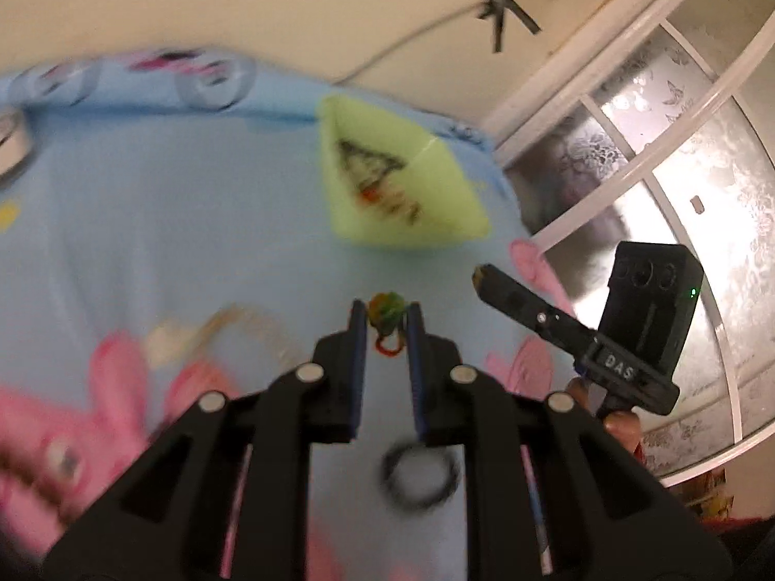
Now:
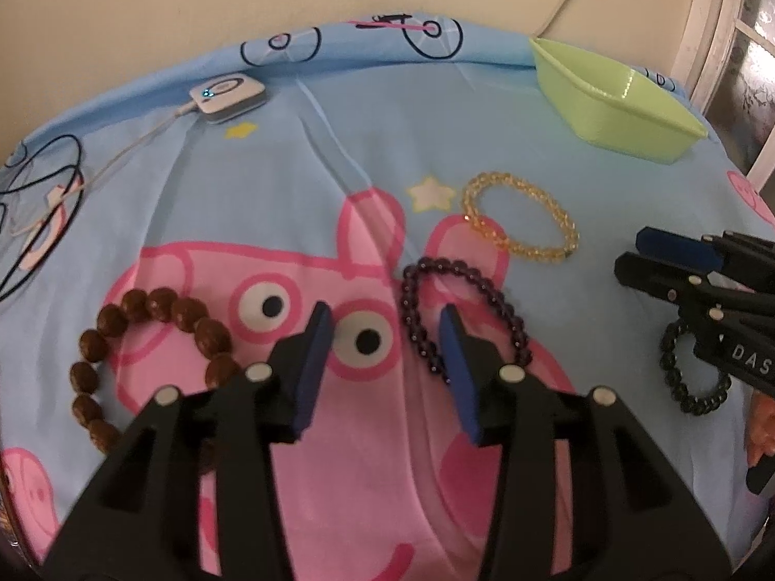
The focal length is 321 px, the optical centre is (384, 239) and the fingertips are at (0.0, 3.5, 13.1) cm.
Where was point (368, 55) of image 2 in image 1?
[141, 102]
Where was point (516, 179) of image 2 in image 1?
[251, 315]
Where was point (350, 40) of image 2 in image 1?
[124, 83]
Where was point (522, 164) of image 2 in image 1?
[262, 285]
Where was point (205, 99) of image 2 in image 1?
out of view
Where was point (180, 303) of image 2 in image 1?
out of view
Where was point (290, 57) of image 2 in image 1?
[54, 103]
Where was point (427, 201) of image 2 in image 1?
[162, 351]
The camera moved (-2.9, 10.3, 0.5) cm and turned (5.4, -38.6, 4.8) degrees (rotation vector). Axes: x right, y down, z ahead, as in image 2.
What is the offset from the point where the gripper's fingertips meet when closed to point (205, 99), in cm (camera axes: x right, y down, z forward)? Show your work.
Match in image 1: out of view, so can't triangulate
Depth by eye ≈ 23.7 cm
Right of the camera ≈ -16.2 cm
Down from the camera ≈ -12.7 cm
From the fingertips = (right, down, depth) − fingertips = (-16.2, -12.7, 23.7) − (0.0, 3.5, 13.1) = (-16.2, -16.2, 10.6) cm
If I closed now, would that point be between the fingertips? no
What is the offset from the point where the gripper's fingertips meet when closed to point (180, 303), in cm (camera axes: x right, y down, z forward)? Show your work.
Match in image 1: out of view, so can't triangulate
Depth by eye ≈ 11.5 cm
Right of the camera ≈ -8.7 cm
Down from the camera ≈ 2.7 cm
From the fingertips = (right, down, depth) − fingertips = (-8.7, 2.7, 11.5) − (0.0, 3.5, 13.1) = (-8.7, -0.8, -1.6) cm
If I closed now, would that point be between the fingertips? no
